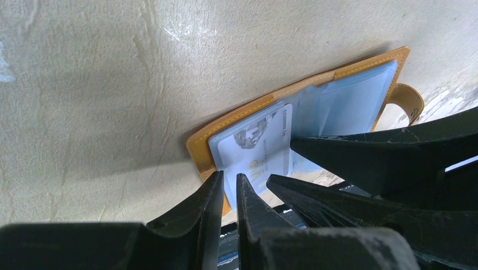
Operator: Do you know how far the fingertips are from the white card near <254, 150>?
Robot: Approximately 27 mm
